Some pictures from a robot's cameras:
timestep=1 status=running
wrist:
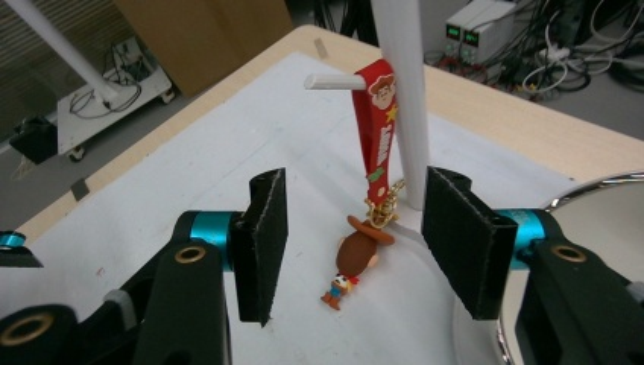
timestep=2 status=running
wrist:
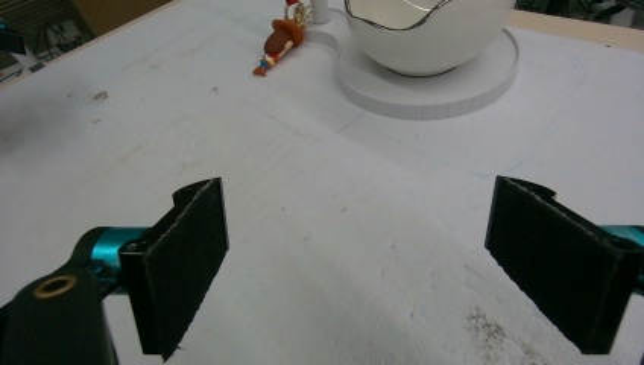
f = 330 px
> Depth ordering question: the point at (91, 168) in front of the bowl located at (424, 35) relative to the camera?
Nope
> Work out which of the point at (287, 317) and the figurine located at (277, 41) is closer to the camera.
point at (287, 317)
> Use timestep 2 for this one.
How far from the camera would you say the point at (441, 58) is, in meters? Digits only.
0.252
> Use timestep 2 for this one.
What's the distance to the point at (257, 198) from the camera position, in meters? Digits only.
0.248
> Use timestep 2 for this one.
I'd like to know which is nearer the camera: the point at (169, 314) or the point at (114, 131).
point at (169, 314)
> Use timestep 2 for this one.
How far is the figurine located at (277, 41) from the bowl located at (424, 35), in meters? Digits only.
0.184
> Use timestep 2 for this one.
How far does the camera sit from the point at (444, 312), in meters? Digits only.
0.175
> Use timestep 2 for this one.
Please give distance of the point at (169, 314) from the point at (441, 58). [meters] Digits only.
0.252
